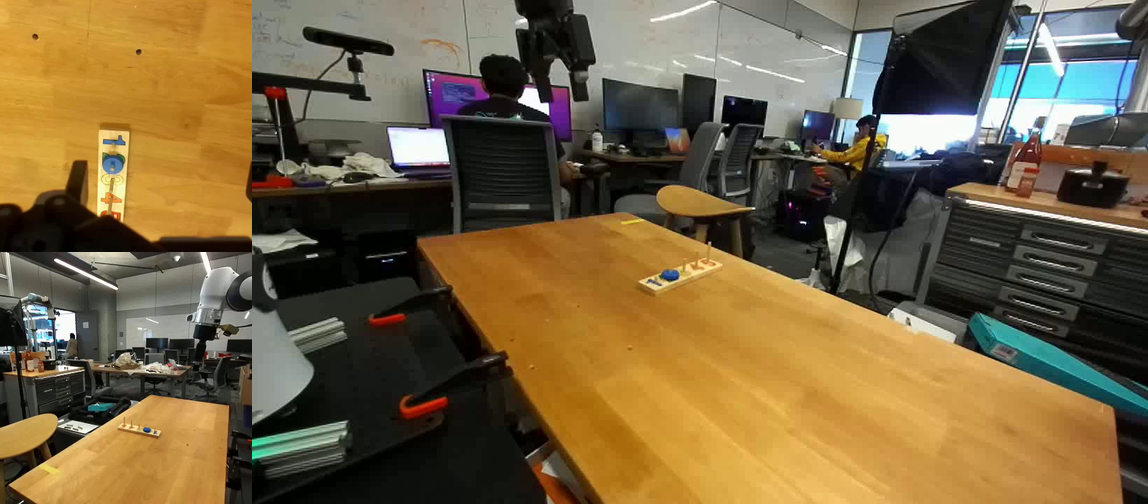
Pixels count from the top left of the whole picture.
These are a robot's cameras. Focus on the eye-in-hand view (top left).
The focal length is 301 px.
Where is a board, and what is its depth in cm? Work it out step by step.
Pixel: (120, 188)
Opposite edges: (98, 173), (126, 175)
Size in the image = √((126 - 98)² + (175 - 173)²) = 28 px
Physical size ≈ 5.4 cm
Distance = focal length × physical size / size in the image = 301 × 5.4 / 28 = 58.1 cm
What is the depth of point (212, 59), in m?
0.456
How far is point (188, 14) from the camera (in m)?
0.429
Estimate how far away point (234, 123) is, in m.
0.505
